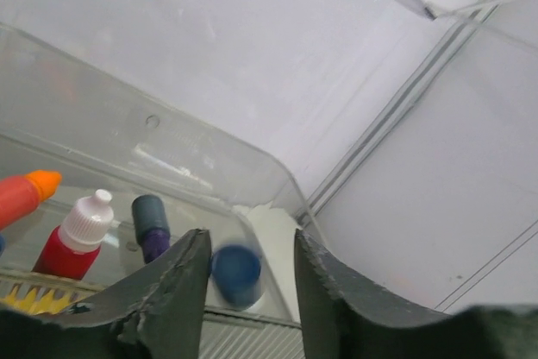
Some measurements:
Q1. If this photo were mirrored horizontally, on which side of the gripper would the orange cap at [43, 179] appear, right or left?
A1. right

Q2. As seen from the camera, a string stretched from the gripper to the orange cap at [43, 179] would run in which direction, left or right?
A2. left

